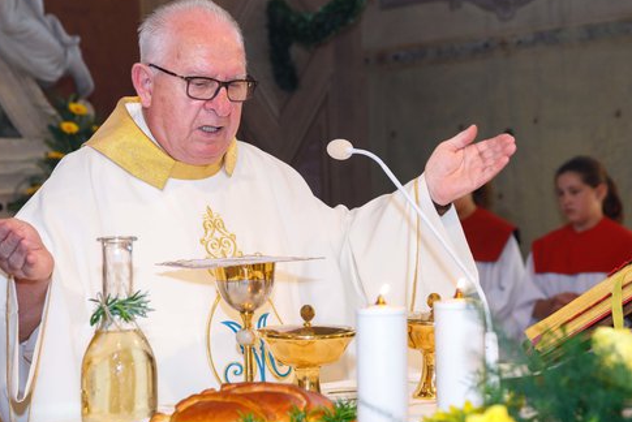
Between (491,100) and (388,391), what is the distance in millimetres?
9228

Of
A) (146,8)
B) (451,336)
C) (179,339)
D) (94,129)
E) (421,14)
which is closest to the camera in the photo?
(451,336)

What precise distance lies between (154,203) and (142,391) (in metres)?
1.38

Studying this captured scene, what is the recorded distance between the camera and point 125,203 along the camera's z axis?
3356 millimetres

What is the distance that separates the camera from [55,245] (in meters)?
3.13

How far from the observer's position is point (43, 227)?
318 cm

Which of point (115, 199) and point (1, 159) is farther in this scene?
point (1, 159)

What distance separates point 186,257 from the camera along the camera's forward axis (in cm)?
336

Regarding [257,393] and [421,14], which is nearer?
[257,393]

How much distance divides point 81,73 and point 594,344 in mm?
7342

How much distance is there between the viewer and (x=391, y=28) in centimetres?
1129

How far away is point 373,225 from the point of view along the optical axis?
3381 mm

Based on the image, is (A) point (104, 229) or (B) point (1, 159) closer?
(A) point (104, 229)

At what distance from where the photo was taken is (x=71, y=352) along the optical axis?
2.98m

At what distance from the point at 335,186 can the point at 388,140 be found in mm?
784

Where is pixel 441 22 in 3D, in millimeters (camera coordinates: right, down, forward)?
(1121, -1687, 10962)

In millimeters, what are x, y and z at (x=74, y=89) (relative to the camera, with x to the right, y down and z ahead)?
(-1671, -844, 8465)

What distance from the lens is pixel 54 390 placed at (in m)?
2.94

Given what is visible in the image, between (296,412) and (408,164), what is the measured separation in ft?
31.1

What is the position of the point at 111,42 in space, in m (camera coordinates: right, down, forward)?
(-1.48, -1.22, 8.85)

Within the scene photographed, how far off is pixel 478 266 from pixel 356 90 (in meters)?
3.34

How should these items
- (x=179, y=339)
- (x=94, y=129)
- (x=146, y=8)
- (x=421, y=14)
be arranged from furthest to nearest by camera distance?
(x=421, y=14)
(x=146, y=8)
(x=94, y=129)
(x=179, y=339)

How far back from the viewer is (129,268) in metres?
2.12
